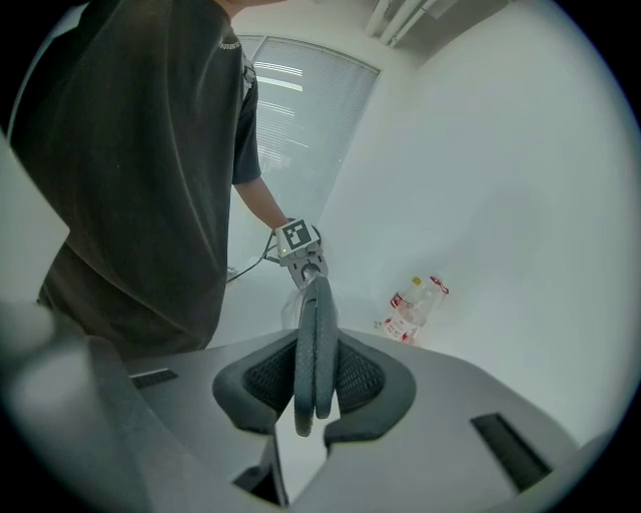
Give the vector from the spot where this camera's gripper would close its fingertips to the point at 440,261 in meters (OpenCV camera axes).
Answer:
(0.382, -0.032, 0.293)

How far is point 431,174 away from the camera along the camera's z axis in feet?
1.553

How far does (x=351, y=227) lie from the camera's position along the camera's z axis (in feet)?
3.290

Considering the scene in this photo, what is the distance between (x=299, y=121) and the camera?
105.1 centimetres

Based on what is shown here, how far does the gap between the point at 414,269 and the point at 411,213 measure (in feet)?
0.754

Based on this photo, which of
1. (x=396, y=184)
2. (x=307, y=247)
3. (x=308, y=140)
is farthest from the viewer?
(x=308, y=140)

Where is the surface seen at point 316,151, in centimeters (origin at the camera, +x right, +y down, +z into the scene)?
(-2.3, -88.5, 116.5)

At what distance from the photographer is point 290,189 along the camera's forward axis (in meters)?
1.303

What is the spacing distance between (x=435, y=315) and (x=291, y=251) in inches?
17.24

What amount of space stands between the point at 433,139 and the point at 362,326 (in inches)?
32.22

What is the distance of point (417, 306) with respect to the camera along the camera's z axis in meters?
0.414

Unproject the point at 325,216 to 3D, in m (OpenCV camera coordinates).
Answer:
(0.051, -0.351, 1.399)

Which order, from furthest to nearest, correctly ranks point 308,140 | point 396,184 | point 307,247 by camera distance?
point 308,140 > point 396,184 > point 307,247

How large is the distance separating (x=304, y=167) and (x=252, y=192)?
1.065 m

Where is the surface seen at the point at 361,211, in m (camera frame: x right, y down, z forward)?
(0.263, -0.269, 0.924)

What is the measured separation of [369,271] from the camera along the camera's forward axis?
0.746 metres

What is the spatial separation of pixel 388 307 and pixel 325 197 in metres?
1.078

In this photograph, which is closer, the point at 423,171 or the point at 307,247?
the point at 307,247

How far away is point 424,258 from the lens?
0.465m

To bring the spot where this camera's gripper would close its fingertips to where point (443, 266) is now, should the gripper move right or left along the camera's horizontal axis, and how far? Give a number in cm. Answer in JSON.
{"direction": "right", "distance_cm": 38.1}

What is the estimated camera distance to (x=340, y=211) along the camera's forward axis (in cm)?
121.0

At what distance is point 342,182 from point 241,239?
1127 millimetres

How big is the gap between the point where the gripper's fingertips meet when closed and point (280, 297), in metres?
0.451

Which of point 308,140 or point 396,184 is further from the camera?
point 308,140

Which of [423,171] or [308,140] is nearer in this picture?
[423,171]

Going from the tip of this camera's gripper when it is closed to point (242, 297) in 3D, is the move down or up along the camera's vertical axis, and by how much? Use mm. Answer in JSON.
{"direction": "down", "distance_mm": 88}

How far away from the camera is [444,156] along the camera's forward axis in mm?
416
